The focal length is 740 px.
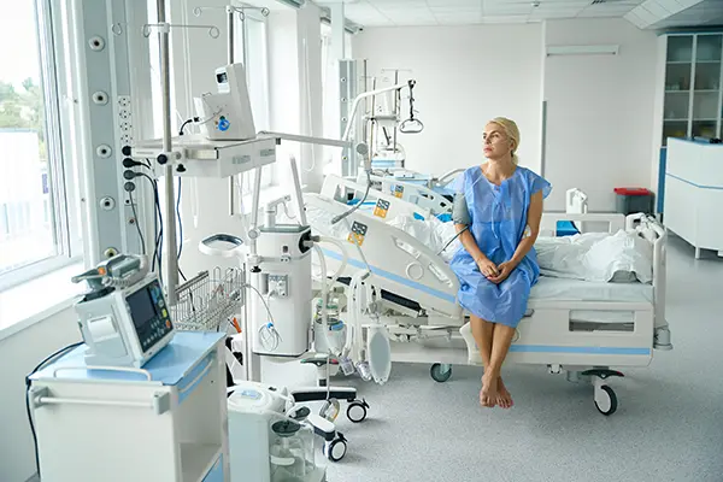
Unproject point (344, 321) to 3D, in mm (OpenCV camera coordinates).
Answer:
(-82, 377, 3469)

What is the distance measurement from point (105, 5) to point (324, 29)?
6656mm

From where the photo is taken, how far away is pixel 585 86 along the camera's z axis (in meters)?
9.31

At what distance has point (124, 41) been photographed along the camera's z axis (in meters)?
2.43

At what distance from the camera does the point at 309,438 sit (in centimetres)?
273

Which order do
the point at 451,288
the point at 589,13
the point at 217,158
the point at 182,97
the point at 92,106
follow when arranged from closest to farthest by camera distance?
1. the point at 217,158
2. the point at 92,106
3. the point at 451,288
4. the point at 182,97
5. the point at 589,13

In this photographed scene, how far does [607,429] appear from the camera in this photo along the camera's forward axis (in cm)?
336

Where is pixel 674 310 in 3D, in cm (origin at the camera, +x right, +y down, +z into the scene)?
(221, 49, 521)

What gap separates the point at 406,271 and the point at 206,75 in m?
1.88

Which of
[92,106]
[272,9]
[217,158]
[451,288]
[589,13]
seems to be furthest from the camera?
[589,13]

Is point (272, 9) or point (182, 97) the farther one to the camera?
point (272, 9)

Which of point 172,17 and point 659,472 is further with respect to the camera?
point 172,17

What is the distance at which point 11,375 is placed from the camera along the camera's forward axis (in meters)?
2.61

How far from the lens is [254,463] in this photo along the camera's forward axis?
92.1 inches

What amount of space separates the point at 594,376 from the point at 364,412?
112cm

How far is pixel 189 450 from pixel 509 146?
7.04 ft

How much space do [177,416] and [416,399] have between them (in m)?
2.09

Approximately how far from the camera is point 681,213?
23.5 feet

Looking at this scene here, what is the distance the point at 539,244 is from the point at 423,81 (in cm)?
656

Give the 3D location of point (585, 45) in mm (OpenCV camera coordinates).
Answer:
(2791, -2445, 9211)

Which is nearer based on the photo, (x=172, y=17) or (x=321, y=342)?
(x=321, y=342)

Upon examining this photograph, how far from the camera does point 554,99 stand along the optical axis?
369 inches

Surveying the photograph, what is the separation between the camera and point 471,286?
345cm
